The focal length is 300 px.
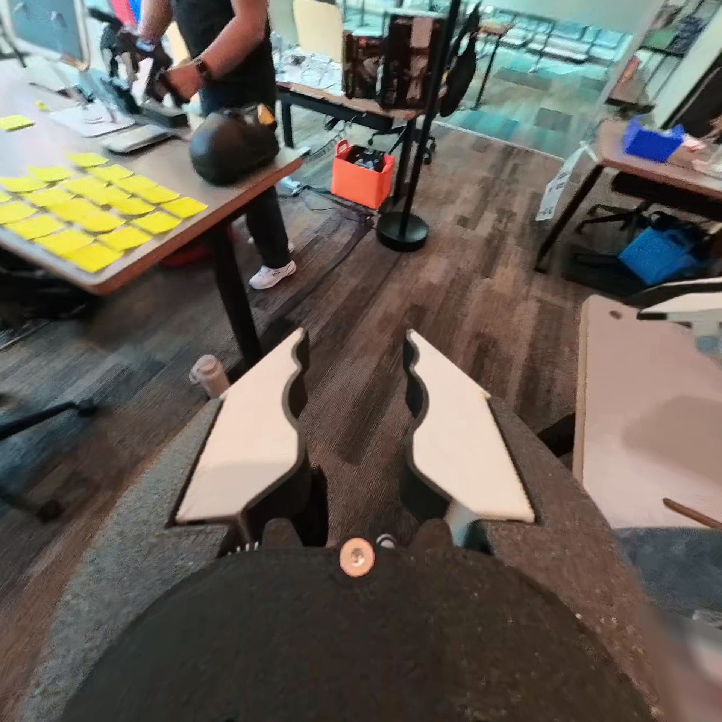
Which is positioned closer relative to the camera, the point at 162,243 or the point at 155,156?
the point at 162,243

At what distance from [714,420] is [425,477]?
104.4 centimetres

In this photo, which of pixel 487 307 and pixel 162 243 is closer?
pixel 162 243

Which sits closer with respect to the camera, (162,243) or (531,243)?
(162,243)

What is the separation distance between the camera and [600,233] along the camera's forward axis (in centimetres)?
248.8

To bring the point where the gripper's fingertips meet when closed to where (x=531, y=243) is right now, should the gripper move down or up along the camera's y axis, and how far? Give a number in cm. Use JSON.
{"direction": "up", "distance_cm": 88.9}

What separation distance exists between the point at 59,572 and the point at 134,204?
114.2 cm

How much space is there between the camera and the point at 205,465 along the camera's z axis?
0.072 metres

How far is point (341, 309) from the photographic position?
172.7 cm

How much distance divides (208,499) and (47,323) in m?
2.069

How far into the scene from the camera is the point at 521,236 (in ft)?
7.735

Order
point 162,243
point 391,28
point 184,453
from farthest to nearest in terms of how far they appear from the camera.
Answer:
point 391,28
point 162,243
point 184,453

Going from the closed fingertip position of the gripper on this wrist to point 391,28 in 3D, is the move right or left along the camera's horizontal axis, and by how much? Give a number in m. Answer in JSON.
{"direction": "right", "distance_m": 0.147}

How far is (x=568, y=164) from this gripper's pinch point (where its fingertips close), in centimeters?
277.5

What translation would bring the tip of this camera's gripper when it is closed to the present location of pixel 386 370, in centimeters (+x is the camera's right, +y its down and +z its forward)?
(13.0, 6.5, 137.1)

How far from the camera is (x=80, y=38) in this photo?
78.3 centimetres

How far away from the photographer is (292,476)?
69 mm

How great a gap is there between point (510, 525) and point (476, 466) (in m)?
0.014

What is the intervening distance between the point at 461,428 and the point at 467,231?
2580 millimetres

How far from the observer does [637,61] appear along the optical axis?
426.6cm

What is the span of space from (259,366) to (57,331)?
6.436ft

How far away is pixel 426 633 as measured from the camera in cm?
4.3

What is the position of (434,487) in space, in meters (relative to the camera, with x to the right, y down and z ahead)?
(0.016, 0.028, 0.068)

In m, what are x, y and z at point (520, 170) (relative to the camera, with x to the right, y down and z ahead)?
(1.609, -1.928, 3.060)

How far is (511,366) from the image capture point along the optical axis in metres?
1.620

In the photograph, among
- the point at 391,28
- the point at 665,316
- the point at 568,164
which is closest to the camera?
the point at 665,316

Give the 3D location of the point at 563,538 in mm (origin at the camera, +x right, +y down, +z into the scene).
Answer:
(39, 34, 58)
